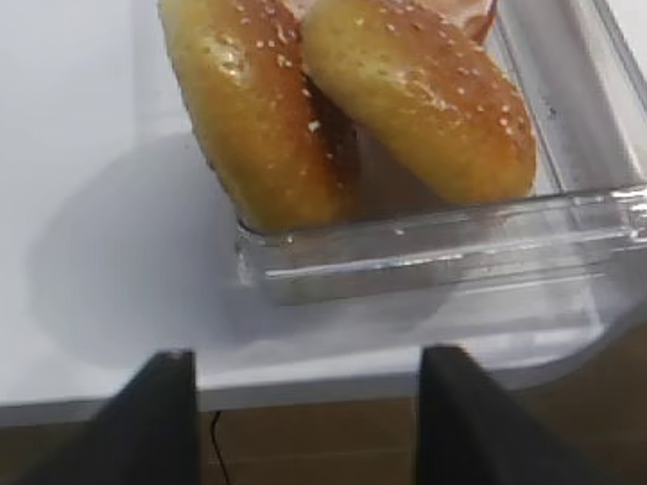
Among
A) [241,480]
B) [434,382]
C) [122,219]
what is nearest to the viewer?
[434,382]

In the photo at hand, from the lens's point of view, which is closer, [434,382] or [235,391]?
[434,382]

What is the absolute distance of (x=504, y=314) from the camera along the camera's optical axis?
29.1cm

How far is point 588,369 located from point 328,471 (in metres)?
0.801

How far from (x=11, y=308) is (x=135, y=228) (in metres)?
0.050

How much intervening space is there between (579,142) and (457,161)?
9.8 cm

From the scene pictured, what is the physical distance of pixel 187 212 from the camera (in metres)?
0.317

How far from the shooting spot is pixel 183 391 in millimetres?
109

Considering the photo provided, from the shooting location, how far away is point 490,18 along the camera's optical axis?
340 mm

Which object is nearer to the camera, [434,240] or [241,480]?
[434,240]

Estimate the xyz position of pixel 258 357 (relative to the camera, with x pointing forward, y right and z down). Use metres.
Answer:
(0.285, -0.021, 0.037)

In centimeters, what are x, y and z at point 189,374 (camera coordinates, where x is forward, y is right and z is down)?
(11.8, -1.8, 1.8)

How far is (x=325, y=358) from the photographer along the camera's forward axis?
28.4cm

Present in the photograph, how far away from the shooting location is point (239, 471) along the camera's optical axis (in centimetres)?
106.0

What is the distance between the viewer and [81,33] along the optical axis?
369 millimetres

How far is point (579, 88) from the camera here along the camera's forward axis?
13.40 inches

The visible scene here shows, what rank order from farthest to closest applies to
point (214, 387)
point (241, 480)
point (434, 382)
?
point (241, 480) > point (214, 387) > point (434, 382)

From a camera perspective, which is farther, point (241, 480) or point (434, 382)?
point (241, 480)

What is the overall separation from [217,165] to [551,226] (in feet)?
0.324

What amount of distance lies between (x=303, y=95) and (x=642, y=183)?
10.7cm

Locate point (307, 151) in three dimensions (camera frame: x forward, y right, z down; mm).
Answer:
(250, -5, -26)

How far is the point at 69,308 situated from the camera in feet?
0.973

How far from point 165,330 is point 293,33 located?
10.6cm
